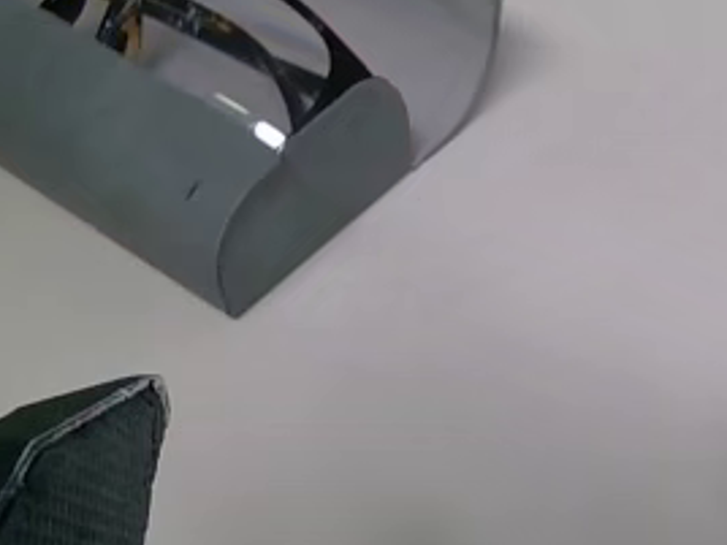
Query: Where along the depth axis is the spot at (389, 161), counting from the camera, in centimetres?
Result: Close to 23.5 cm.
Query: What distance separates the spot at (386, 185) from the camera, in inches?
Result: The depth is 9.4 in.
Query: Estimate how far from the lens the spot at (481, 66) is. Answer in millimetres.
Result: Its depth is about 261 mm.
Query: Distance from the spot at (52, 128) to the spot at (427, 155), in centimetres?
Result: Roughly 8.1 cm.
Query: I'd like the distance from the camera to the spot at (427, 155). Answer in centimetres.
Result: Somewhere near 24.6 cm.
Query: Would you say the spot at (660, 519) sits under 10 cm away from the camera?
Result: no
